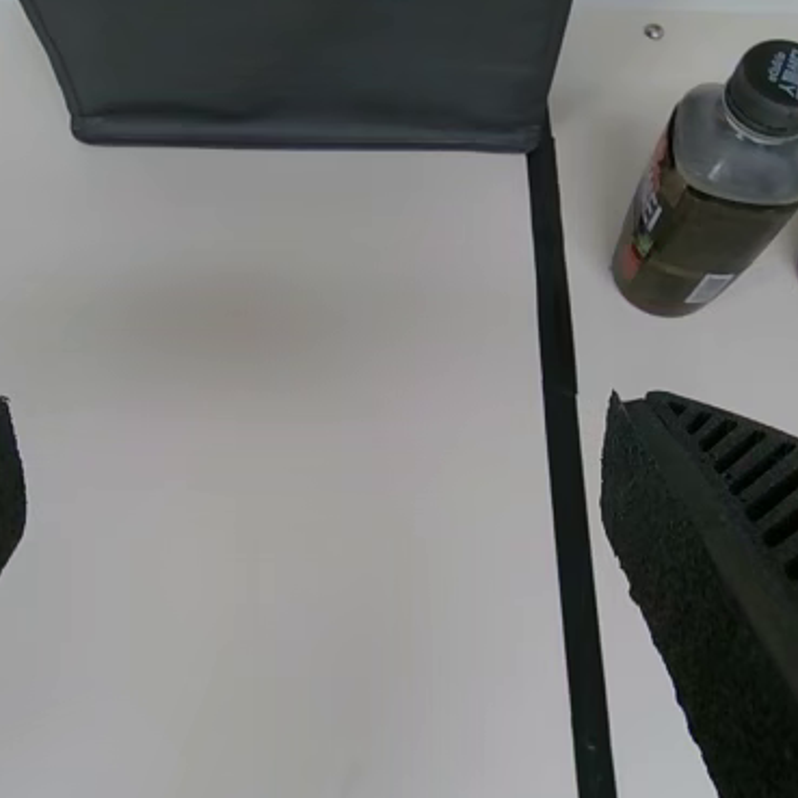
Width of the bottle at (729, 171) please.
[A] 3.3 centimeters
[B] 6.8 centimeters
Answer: B
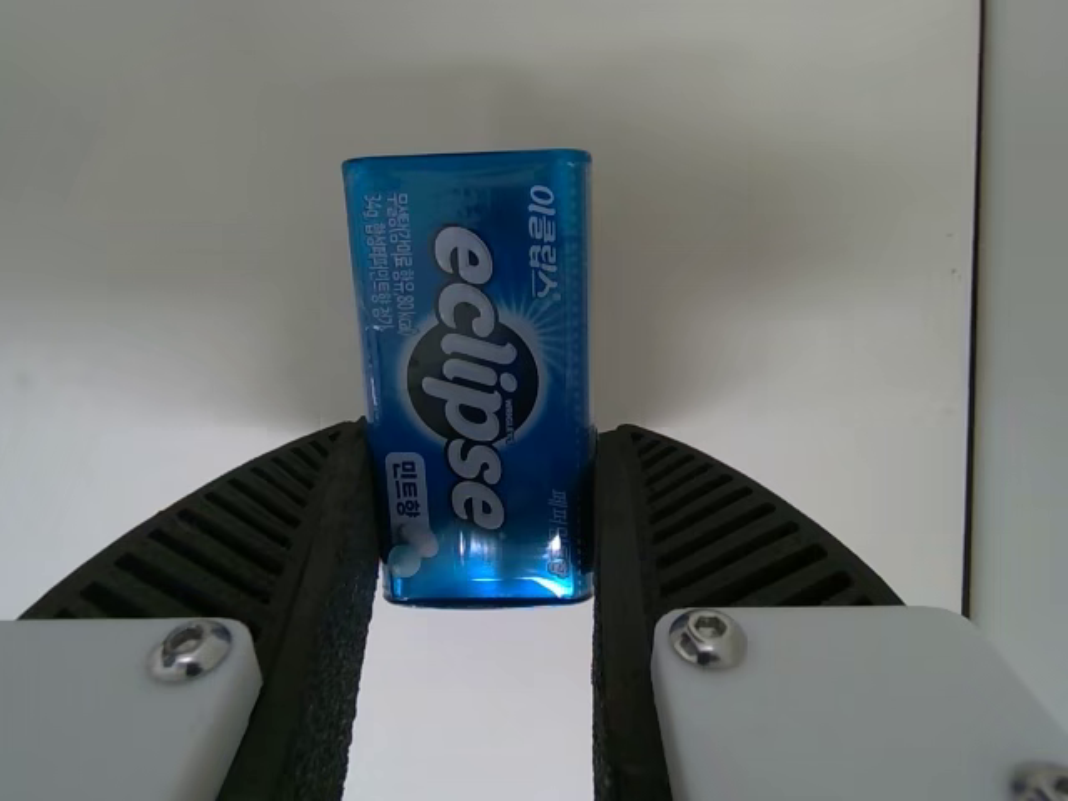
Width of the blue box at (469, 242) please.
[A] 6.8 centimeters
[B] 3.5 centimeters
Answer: B
